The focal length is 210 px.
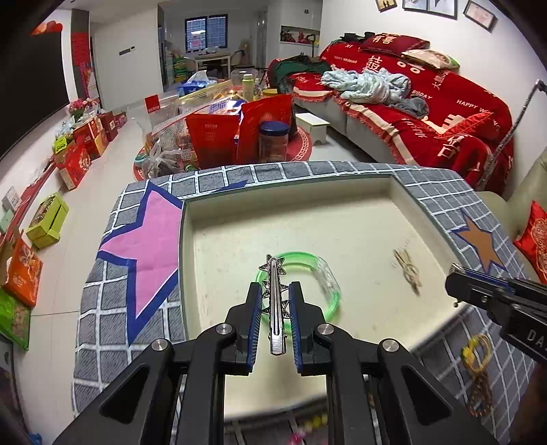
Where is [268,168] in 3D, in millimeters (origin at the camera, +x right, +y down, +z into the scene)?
(-11, -100, 312)

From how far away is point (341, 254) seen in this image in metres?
0.219

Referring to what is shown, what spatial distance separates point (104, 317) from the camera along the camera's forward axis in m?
0.152

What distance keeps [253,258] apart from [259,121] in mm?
533

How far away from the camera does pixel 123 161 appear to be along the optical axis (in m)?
1.456

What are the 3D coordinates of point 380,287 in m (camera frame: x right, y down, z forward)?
(0.107, 0.053, 0.192)

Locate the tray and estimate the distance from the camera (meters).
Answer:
(185, 240), 0.195 meters

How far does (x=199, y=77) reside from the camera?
709mm

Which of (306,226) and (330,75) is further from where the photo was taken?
(330,75)

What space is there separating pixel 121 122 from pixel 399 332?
3398 mm

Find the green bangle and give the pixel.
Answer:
(318,270)

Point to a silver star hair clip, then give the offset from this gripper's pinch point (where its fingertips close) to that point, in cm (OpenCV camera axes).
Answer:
[274, 291], offset (-0.1, -0.1, -0.6)

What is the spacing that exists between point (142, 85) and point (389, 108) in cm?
433.0

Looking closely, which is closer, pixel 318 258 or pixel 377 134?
pixel 318 258

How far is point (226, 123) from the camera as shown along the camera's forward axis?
1.677 feet

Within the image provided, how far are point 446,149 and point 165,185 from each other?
3.363 ft

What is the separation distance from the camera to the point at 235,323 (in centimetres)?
8.5

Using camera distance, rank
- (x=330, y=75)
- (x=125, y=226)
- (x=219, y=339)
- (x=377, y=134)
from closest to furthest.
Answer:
(x=219, y=339), (x=125, y=226), (x=377, y=134), (x=330, y=75)

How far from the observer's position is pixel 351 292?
18.9 centimetres

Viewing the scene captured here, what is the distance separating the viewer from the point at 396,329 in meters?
0.162
